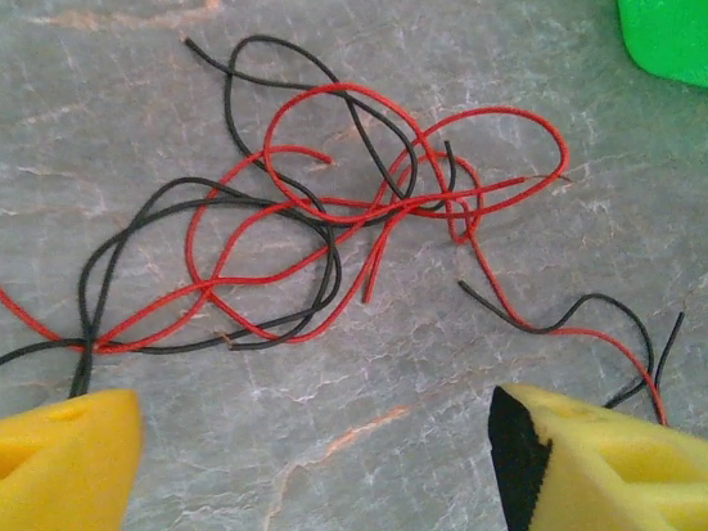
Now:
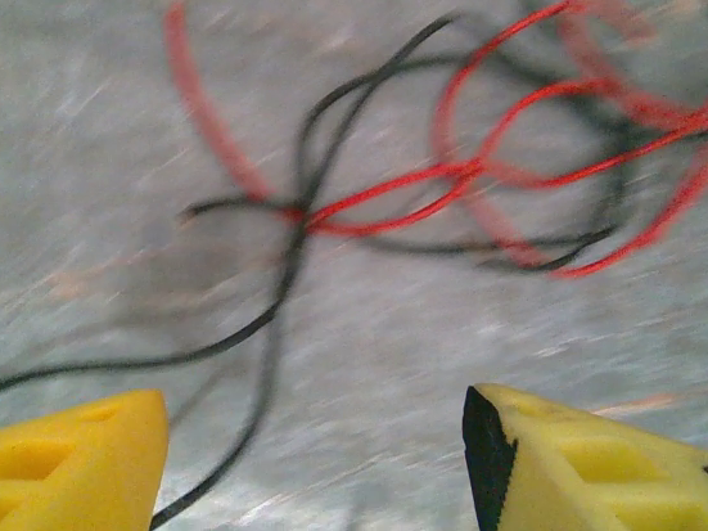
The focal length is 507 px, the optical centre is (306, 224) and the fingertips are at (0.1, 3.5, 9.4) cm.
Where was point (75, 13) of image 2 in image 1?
out of view
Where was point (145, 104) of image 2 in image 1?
out of view
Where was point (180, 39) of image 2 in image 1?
out of view
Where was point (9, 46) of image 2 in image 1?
out of view
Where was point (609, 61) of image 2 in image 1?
[305, 181]
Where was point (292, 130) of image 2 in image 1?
[71, 283]
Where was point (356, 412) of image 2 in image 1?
[163, 480]
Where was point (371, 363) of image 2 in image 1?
[167, 440]
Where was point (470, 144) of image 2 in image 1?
[214, 261]
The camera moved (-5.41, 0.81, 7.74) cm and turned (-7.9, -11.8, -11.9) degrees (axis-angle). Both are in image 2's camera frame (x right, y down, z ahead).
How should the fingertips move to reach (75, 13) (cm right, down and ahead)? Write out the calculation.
Same point in image 1: out of view, so can't triangulate
Depth by eye ≈ 16.1 cm
Right of the camera = (x - centre x) · depth / focal length = (75 - 306) · 16.1 / 507 = -7.3 cm
Down from the camera = (y - centre y) · depth / focal length = (13 - 224) · 16.1 / 507 = -6.7 cm
From the fingertips = (right, down, depth) - fingertips = (-7.3, -6.7, 16.1) - (0.1, 3.5, 9.4) = (-7.4, -10.2, 6.7) cm
Between the fingers? no
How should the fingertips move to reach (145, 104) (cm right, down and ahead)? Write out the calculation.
Same point in image 1: out of view, so can't triangulate
Depth by eye ≈ 16.5 cm
Right of the camera = (x - centre x) · depth / focal length = (145 - 306) · 16.5 / 507 = -5.2 cm
Down from the camera = (y - centre y) · depth / focal length = (104 - 224) · 16.5 / 507 = -3.9 cm
From the fingertips = (right, down, depth) - fingertips = (-5.2, -3.9, 16.5) - (0.1, 3.5, 9.4) = (-5.3, -7.4, 7.1) cm
Between the fingers? no
